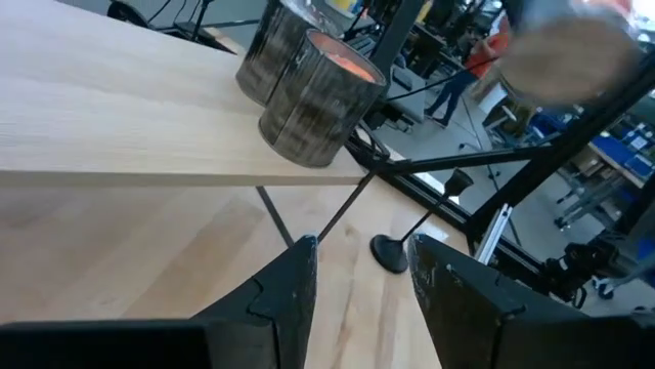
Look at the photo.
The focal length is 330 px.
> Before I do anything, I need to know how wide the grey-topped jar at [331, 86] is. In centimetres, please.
6.9
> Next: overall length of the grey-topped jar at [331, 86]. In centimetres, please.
11.0
